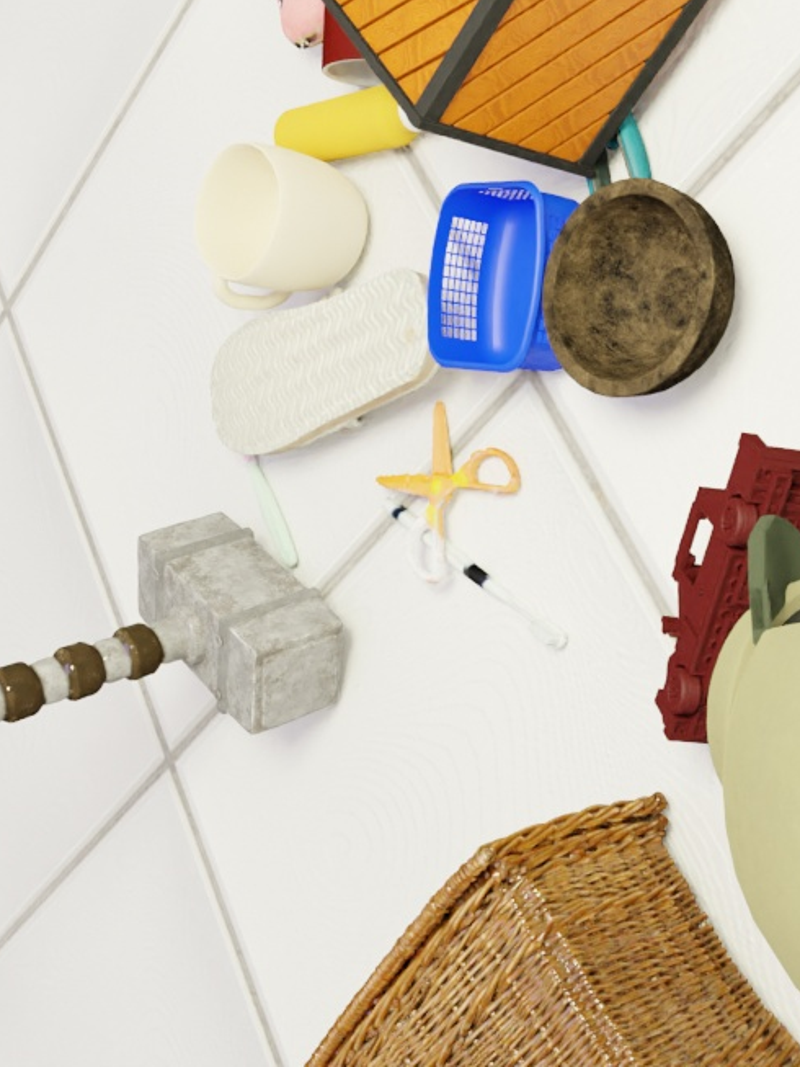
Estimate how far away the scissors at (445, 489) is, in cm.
99.0
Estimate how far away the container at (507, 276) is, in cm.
92.5
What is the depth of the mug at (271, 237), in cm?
105.9
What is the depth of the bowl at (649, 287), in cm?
84.6
